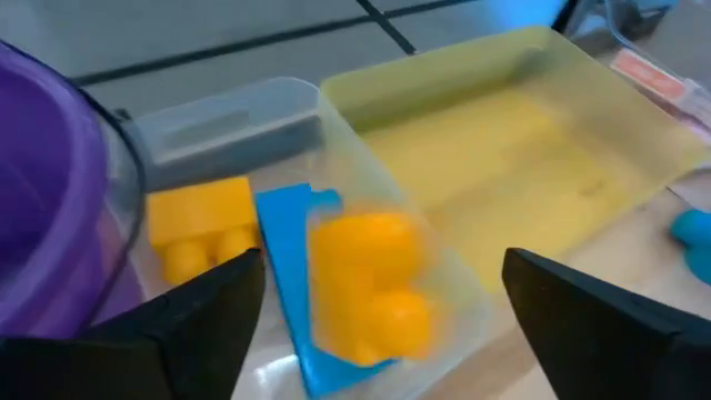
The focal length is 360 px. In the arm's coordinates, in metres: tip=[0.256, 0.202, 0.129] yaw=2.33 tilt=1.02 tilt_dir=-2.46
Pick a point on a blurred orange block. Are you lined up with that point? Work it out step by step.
Blurred orange block: pixel (367, 286)
Spot straight below the gripper: (363, 336)
Error right in the picture ≈ 0.002 m
Error up in the picture ≈ 0.022 m
Picture right, in the arm's axes = (cos(yaw), sin(yaw)) = (cos(2.33), sin(2.33)) = (-0.688, 0.725)
Picture up, in the arm's axes = (-sin(yaw), cos(yaw)) = (-0.725, -0.688)
Move = error right · picture right + error up · picture up = 0.002 · (-0.688, 0.725) + 0.022 · (-0.725, -0.688) = (-0.017, -0.014) m
Goal = tip + move = (0.256, 0.202) + (-0.017, -0.014) = (0.239, 0.188) m
Length of the move = √((-0.017)² + (-0.014)²) = 0.022 m
Lined up (within 0.02 m)? 0.022 ≥ 0.02, so no
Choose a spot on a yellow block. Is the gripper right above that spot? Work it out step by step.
Yellow block: pixel (200, 222)
Spot straight below the gripper: (363, 336)
Error right in the picture ≈ -0.096 m
Error up in the picture ≈ 0.072 m
Picture right, in the arm's axes = (cos(yaw), sin(yaw)) = (cos(2.33), sin(2.33)) = (-0.688, 0.725)
Picture up, in the arm's axes = (-sin(yaw), cos(yaw)) = (-0.725, -0.688)
Move = error right · picture right + error up · picture up = -0.096 · (-0.688, 0.725) + 0.072 · (-0.725, -0.688) = (0.014, -0.119) m
Goal = tip + move = (0.256, 0.202) + (0.014, -0.119) = (0.270, 0.083) m
Length of the move = √(0.014² + (-0.119)²) = 0.120 m
Lined up (within 0.02 m)? 0.120 ≥ 0.02, so no
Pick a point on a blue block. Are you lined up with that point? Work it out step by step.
Blue block: pixel (291, 240)
Spot straight below the gripper: (363, 336)
Error right in the picture ≈ -0.040 m
Error up in the picture ≈ 0.065 m
Picture right, in the arm's axes = (cos(yaw), sin(yaw)) = (cos(2.33), sin(2.33)) = (-0.688, 0.725)
Picture up, in the arm's axes = (-sin(yaw), cos(yaw)) = (-0.725, -0.688)
Move = error right · picture right + error up · picture up = -0.040 · (-0.688, 0.725) + 0.065 · (-0.725, -0.688) = (-0.020, -0.074) m
Goal = tip + move = (0.256, 0.202) + (-0.020, -0.074) = (0.236, 0.128) m
Length of the move = √((-0.020)² + (-0.074)²) = 0.077 m
Lined up (within 0.02 m)? 0.077 ≥ 0.02, so no
